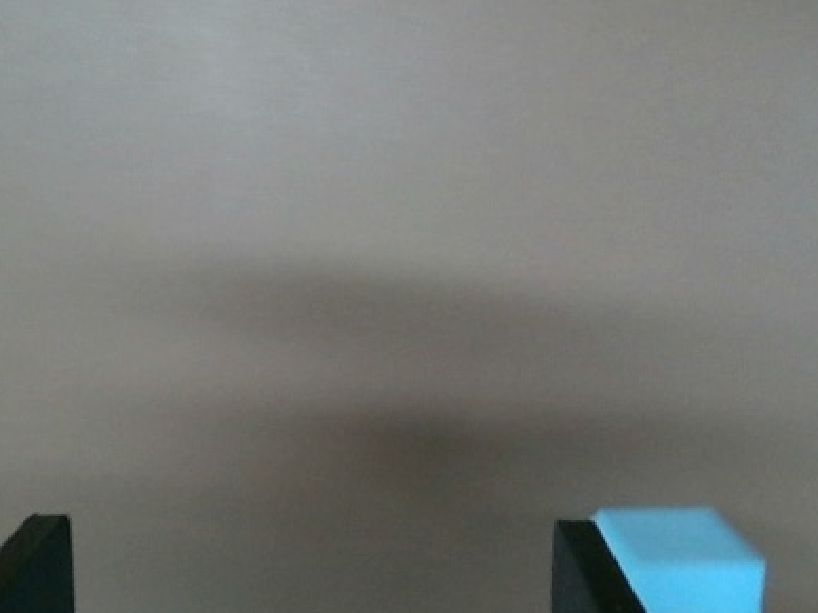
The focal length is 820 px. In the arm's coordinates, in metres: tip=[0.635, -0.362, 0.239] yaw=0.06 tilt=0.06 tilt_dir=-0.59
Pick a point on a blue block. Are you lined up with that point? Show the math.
Blue block: pixel (690, 565)
Going straight down, the gripper lands at: (323, 292)
Offset right in the image ≈ 0.158 m
Offset up in the image ≈ -0.113 m
Image right, in the arm's axes = (cos(yaw), sin(yaw)) = (cos(0.06), sin(0.06)) = (0.998, 0.060)
Image up, in the arm's axes = (-sin(yaw), cos(yaw)) = (-0.060, 0.998)
Move = offset right * image right + offset up * image up = 0.158 * (0.998, 0.060) + (-0.113) * (-0.060, 0.998) = (0.164, -0.103) m
New position = tip + move = (0.635, -0.362) + (0.164, -0.103) = (0.799, -0.465) m
Length of the move = sqrt(0.164^2 + (-0.103)^2) = 0.194 m
Lined up (within 0.02 m)? 0.194 >= 0.02, so no
